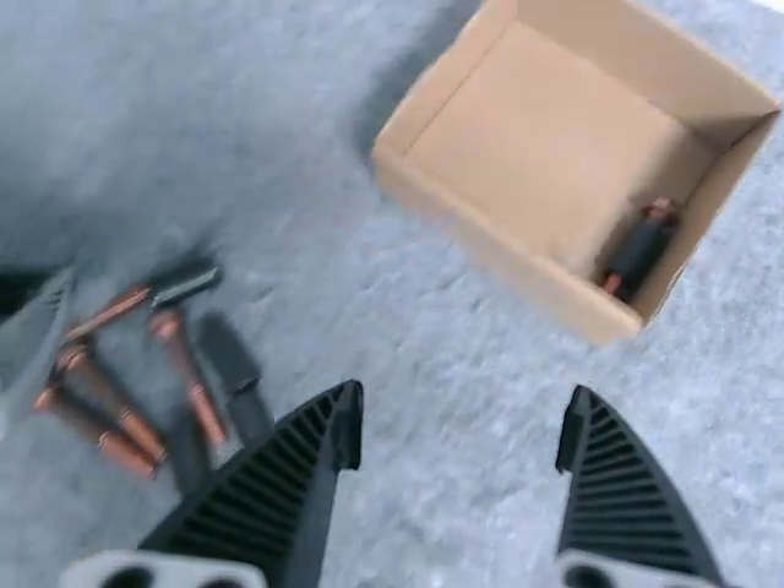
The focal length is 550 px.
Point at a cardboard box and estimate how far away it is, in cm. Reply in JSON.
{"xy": [489, 232], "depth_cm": 25.7}
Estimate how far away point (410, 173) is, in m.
0.259
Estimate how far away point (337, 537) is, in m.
0.270
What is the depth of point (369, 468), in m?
0.278
